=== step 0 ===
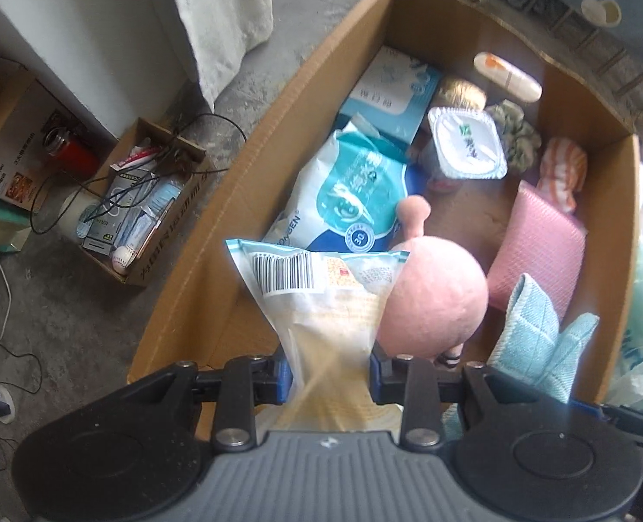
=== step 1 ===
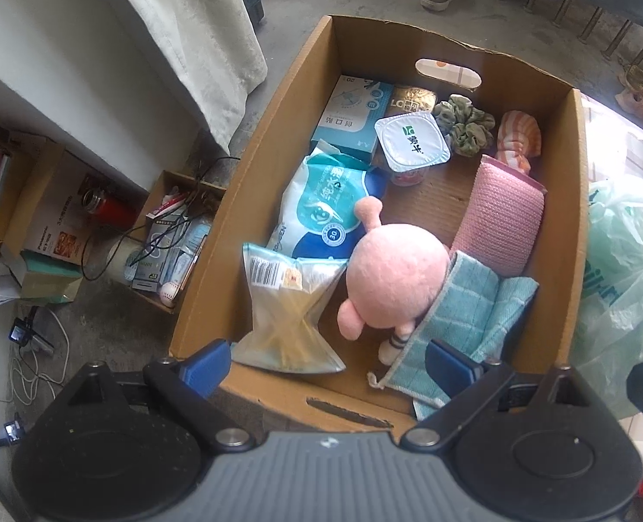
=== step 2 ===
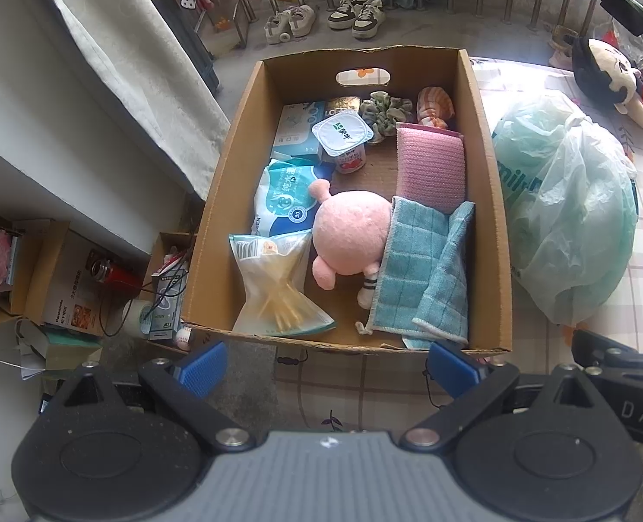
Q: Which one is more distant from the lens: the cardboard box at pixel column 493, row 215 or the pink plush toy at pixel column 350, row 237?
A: Probably the pink plush toy.
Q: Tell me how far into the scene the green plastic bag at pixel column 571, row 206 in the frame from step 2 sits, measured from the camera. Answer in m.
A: Its depth is about 0.230 meters.
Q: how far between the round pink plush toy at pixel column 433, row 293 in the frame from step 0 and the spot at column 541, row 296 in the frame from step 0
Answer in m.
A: My estimate is 0.072 meters.
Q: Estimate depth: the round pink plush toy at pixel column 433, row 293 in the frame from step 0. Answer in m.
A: Looks like 0.197 meters.
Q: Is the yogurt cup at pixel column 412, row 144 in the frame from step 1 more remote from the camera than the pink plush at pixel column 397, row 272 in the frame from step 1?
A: Yes
